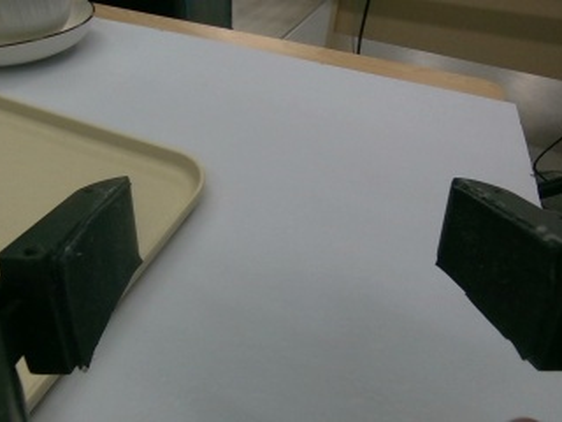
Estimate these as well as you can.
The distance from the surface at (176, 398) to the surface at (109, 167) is 164 mm.
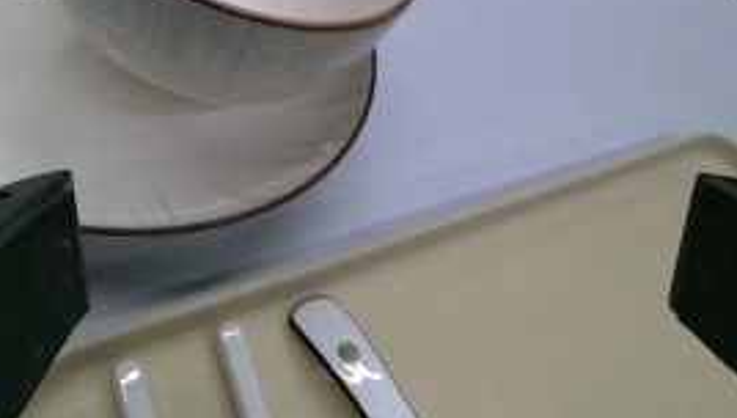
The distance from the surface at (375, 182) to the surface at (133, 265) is 96 mm.
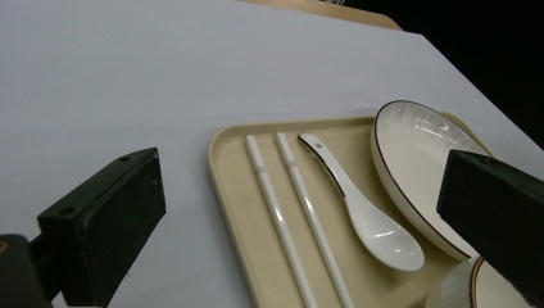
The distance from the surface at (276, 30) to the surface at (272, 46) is 43 mm.
